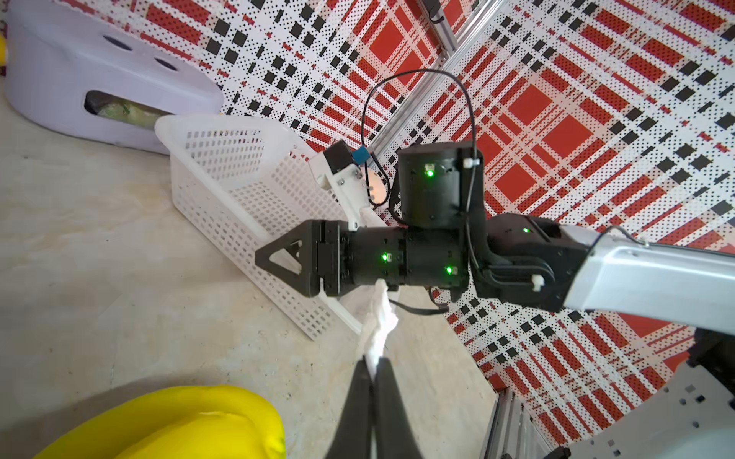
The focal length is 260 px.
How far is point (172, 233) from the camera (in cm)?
32.7
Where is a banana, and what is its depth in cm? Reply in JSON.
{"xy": [178, 422], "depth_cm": 17.7}
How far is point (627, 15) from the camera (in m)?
0.547
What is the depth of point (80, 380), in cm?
20.2
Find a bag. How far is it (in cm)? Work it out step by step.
Position in the image: (378, 318)
Opposite edges: (362, 326), (389, 333)
Span in pixels = sqrt((389 - 362)^2 + (333 - 326)^2) = 28 px
Actual span ≈ 1.1 cm
Distance from the camera = focal length * actual span / span in pixels = 260 * 1.1 / 28 = 10.2 cm
